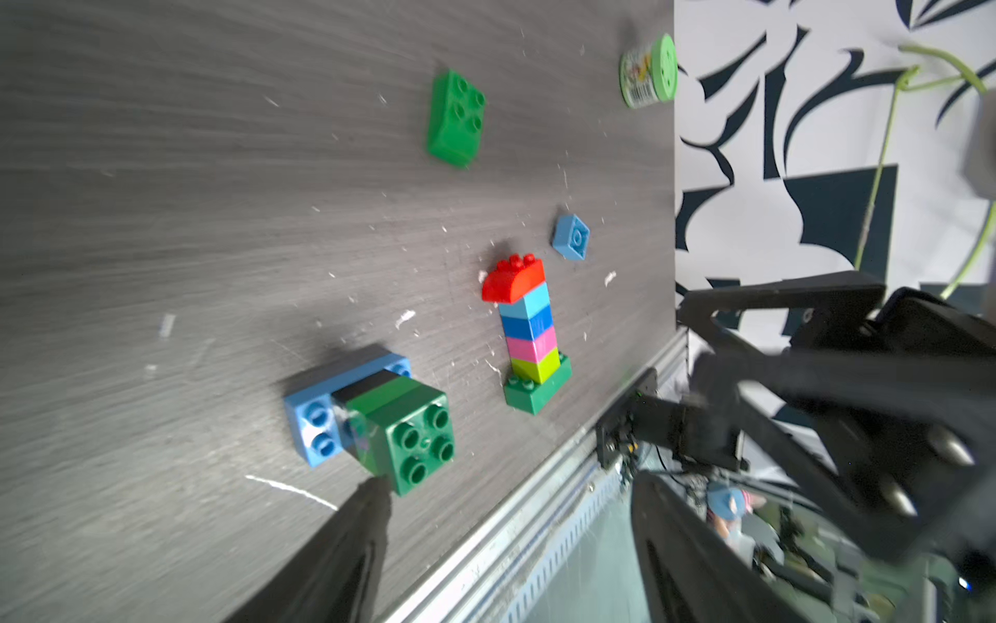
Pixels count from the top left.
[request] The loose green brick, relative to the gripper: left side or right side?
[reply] left
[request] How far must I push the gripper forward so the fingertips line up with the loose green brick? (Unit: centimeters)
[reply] 19.1
